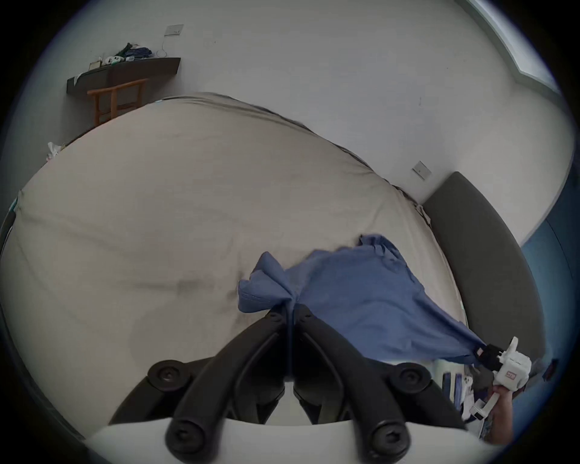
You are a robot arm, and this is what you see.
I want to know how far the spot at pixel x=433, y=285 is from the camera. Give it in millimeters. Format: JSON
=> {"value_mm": 547}
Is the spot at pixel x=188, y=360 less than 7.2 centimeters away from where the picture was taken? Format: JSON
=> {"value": false}
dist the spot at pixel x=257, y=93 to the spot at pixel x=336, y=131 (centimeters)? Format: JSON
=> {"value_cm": 59}
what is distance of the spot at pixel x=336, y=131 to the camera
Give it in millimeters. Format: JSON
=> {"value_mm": 1006}
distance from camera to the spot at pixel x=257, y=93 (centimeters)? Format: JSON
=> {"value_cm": 87}
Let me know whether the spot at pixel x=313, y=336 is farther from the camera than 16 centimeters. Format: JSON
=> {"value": false}
